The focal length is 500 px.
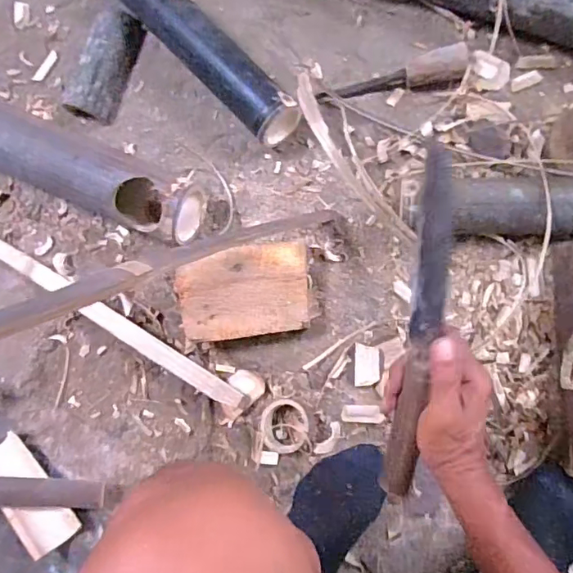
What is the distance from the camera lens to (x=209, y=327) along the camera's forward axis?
24.69 inches

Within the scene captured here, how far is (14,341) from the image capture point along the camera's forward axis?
0.698 m

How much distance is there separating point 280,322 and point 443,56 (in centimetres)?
40.3

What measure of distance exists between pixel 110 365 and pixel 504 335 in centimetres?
53.1

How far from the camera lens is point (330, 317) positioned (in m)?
0.660

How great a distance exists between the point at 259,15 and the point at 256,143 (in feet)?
0.615

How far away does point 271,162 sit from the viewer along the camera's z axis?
70.3cm

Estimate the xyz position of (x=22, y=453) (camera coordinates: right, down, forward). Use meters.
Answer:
(-0.346, 0.220, 0.664)

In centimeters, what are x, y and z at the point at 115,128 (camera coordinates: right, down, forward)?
(-24.6, -22.6, 74.0)

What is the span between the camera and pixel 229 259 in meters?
0.631

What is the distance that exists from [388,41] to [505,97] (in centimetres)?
17.8

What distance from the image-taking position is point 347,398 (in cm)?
64.5

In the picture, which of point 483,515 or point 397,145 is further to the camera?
point 397,145

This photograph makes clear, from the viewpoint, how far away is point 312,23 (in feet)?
2.388

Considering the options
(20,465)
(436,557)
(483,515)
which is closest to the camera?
(483,515)

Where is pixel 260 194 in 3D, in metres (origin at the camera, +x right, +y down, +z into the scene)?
(-0.035, -0.127, 0.701)

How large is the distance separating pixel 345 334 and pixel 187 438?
0.838ft

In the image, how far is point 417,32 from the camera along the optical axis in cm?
70.0

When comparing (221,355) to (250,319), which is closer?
(250,319)

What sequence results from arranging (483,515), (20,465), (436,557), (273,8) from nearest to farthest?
(483,515)
(436,557)
(20,465)
(273,8)

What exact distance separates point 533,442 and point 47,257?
69.9cm

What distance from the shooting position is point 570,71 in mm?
645

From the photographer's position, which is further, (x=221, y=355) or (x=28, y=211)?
(x=28, y=211)
